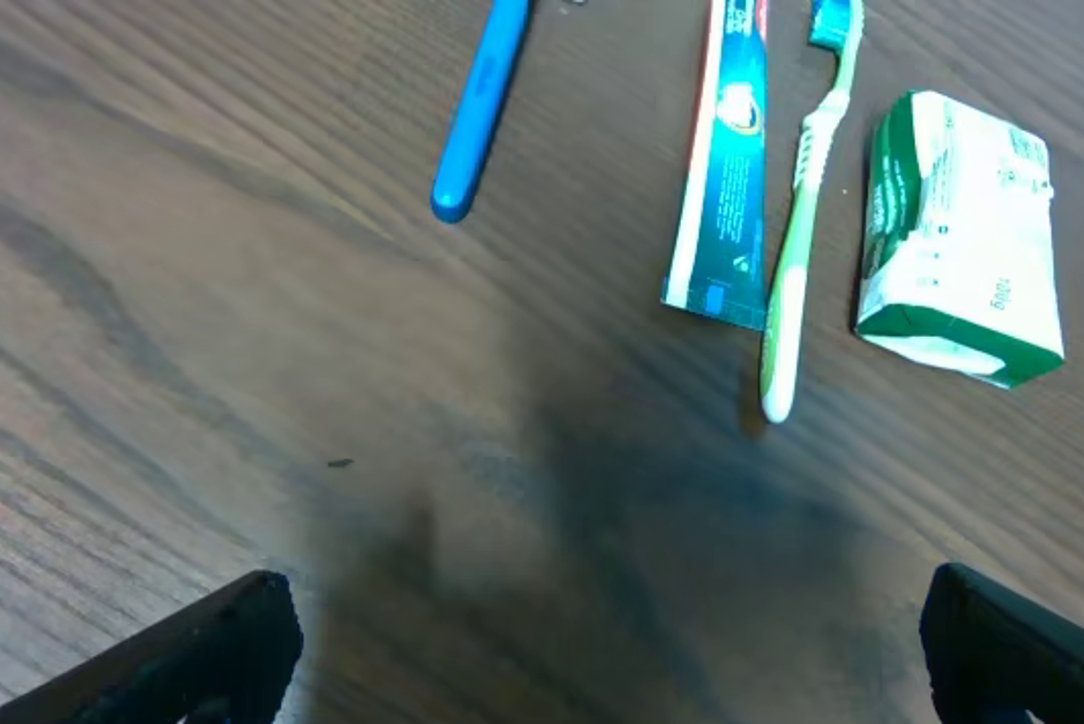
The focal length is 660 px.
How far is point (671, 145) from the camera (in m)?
0.223
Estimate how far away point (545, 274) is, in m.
0.197
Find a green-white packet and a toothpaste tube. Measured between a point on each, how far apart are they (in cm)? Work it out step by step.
Green-white packet: pixel (958, 308), depth: about 18.4 cm
Toothpaste tube: pixel (718, 264), depth: about 20.0 cm
Gap across the image: about 6.6 cm
Depth gap = 20.0 - 18.4 = 1.6 cm
Straight-line distance = sqrt(gap across the image^2 + depth gap^2) = sqrt(6.6^2 + 1.6^2) = 6.8 cm
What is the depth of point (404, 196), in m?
0.197
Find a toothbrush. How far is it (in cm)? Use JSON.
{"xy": [781, 319], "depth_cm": 19.6}
